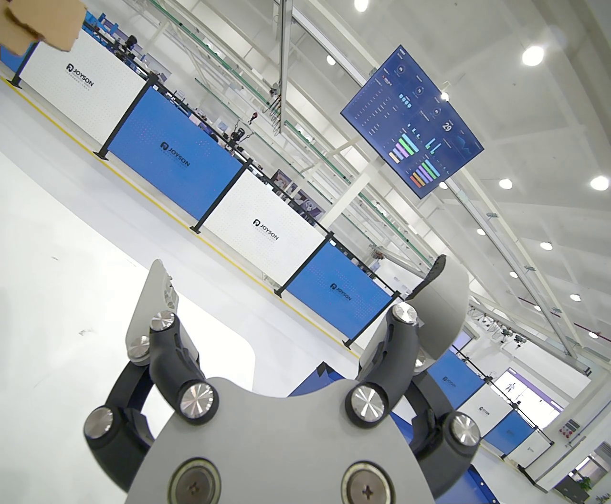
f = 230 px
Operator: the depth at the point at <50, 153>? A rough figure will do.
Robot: approximately 6ft
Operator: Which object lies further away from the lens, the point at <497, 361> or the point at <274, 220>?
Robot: the point at <497, 361>
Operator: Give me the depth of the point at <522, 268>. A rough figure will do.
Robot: approximately 14ft
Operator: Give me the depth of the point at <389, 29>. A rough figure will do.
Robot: approximately 10ft
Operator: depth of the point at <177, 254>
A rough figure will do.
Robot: approximately 7ft
